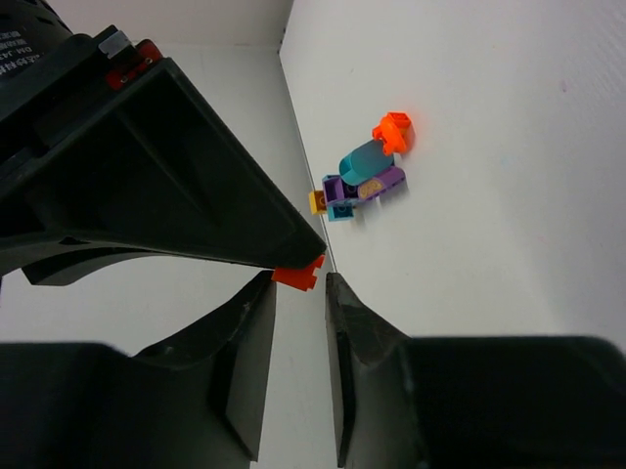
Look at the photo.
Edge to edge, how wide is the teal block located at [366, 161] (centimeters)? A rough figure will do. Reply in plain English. The real-world width of the teal block located at [366, 161] is close to 4 centimeters.
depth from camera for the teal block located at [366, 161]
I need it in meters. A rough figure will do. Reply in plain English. The teal block located at [366, 161] appears at a camera distance of 0.44 meters.
